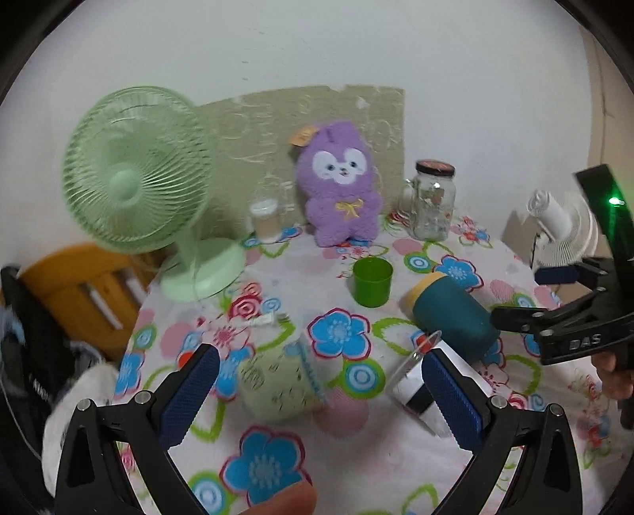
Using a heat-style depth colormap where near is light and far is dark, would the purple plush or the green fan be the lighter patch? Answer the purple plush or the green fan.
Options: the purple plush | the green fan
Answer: the green fan
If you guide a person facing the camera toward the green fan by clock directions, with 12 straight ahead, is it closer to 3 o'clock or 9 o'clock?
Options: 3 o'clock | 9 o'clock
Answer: 3 o'clock
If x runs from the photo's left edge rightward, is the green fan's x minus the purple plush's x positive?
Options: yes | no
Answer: no
